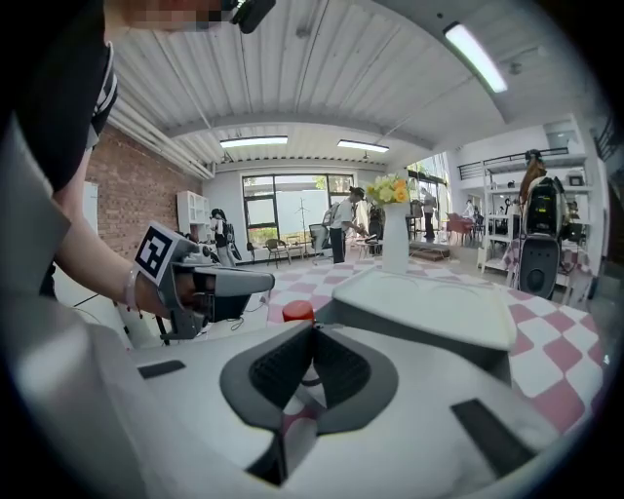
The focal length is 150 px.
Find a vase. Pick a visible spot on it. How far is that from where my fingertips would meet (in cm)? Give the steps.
Where the fingertips would meet: pixel (303, 314), depth ≈ 10.7 cm
Vase: pixel (395, 229), depth ≈ 44.4 cm
Ahead = object depth − fingertip depth = 44.4 − 10.7 = 33.7 cm
Right of the fingertips ≈ 28.0 cm
Down from the fingertips ≈ -10.5 cm
Total distance = √(ahead² + right² + down²) = √(33.7² + 28.0² + (-10.5)²) = 45.1 cm
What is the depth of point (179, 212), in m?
2.390
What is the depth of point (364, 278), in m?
0.275
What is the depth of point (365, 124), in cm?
227.2
